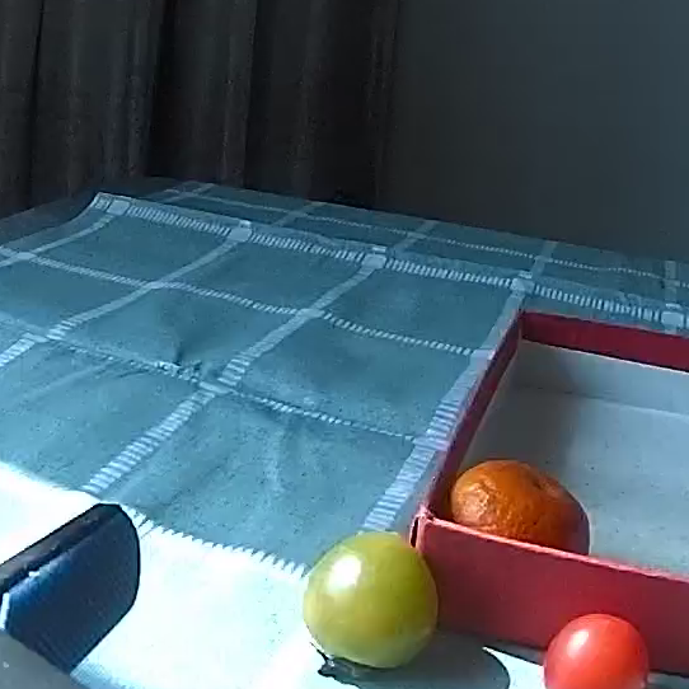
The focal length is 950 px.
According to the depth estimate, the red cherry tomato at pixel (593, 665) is 21 cm from the camera.
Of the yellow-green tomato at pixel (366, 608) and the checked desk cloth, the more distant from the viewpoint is the checked desk cloth.
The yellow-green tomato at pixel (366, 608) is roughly 3 cm across.
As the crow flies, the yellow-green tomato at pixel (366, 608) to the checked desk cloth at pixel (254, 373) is 19 cm.
